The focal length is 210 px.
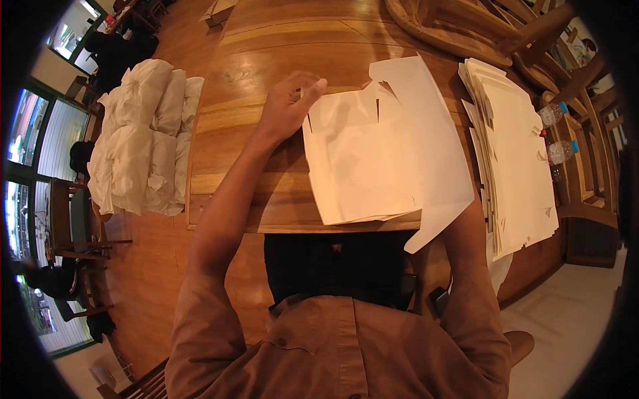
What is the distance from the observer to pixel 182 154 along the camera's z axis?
491 millimetres

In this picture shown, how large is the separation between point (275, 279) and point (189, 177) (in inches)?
14.75

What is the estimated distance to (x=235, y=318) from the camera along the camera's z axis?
0.255 m

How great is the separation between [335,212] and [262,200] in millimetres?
125

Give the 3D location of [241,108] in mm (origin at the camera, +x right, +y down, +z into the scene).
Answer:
(-160, -180, 367)

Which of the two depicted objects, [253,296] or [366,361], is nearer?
[366,361]

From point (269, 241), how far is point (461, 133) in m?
0.559

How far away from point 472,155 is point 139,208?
0.751m

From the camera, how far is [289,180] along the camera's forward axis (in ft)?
1.124

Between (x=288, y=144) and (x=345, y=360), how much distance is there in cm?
35.0

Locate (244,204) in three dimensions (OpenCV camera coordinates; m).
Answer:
(-0.116, 0.011, 0.299)

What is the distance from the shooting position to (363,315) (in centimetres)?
30.4

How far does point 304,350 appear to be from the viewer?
0.718ft

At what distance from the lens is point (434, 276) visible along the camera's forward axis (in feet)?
1.900

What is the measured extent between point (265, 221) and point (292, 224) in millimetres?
47

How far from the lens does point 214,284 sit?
26.7 centimetres

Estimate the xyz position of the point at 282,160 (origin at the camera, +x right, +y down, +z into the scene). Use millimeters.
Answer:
(-65, -63, 348)

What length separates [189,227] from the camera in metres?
0.346

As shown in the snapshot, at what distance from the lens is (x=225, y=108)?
0.372 m
